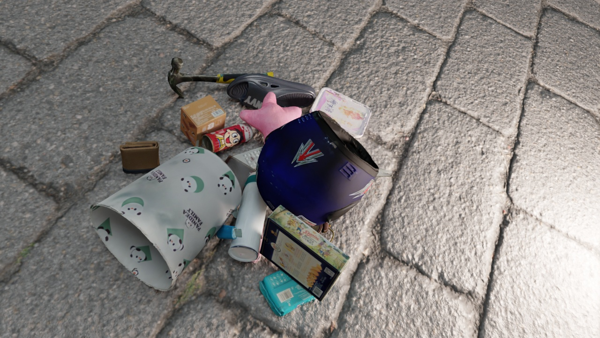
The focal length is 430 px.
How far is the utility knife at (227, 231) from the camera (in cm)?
95.4
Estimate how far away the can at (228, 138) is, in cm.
116.9
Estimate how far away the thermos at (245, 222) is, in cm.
102.3
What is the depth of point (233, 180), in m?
1.114
